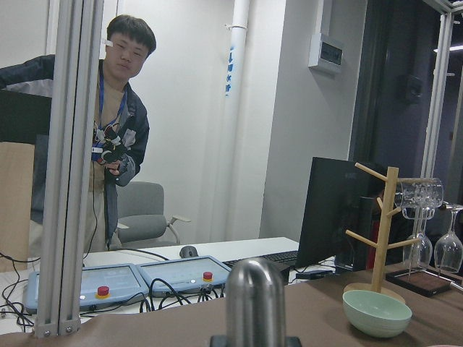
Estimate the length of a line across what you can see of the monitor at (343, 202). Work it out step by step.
Real size ≈ 31.8 cm
Edge pixels: (335, 255), (350, 161)
Size in the image = √((350 - 335)² + (255 - 161)²) = 95 px
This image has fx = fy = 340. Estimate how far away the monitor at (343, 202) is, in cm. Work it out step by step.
Distance from the camera = focal length × real size / size in the image = 340 × 31.8 / 95 = 113.8 cm
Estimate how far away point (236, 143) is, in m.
2.712
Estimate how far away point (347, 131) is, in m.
2.931
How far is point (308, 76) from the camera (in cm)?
257.0
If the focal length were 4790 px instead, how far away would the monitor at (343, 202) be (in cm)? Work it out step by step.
Distance from the camera = focal length × real size / size in the image = 4790 × 31.8 / 95 = 1603.4 cm
